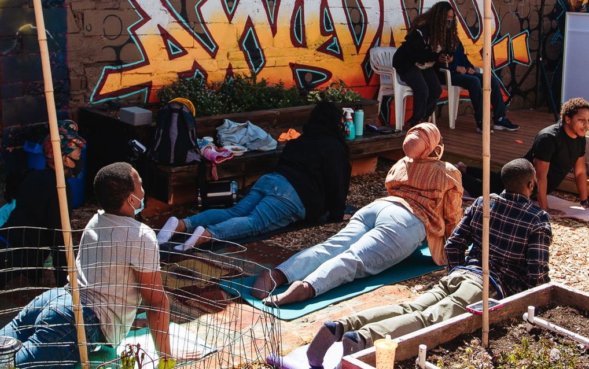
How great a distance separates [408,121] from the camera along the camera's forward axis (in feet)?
34.8

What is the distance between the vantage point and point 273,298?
557cm

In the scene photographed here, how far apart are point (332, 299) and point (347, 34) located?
16.7 ft

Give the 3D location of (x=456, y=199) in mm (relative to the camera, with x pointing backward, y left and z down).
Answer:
(-6068, -1095, 103)

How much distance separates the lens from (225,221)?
678 centimetres

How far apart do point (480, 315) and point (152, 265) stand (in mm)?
1695

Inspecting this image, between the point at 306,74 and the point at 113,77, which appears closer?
the point at 113,77

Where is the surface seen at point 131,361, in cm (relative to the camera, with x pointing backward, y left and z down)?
(-365, 65, 71)

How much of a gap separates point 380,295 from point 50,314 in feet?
7.43

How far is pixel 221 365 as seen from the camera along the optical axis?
4.62 metres

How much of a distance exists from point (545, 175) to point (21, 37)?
457cm

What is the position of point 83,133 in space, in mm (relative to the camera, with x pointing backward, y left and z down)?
(-8115, 1882, -454)

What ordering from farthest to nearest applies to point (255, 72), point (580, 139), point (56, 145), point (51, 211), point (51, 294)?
point (255, 72) > point (580, 139) > point (51, 211) > point (51, 294) > point (56, 145)

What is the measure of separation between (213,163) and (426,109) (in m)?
3.24

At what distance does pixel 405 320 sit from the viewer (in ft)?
15.4

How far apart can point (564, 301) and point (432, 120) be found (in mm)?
5557

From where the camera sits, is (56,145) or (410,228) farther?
(410,228)

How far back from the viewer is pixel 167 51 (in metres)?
8.65

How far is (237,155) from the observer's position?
7.78 m

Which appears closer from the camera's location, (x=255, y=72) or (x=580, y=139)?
(x=580, y=139)

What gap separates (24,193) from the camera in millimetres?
5393

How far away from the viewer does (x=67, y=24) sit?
26.0 ft

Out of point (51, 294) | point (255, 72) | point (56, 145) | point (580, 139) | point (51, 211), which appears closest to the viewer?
point (56, 145)
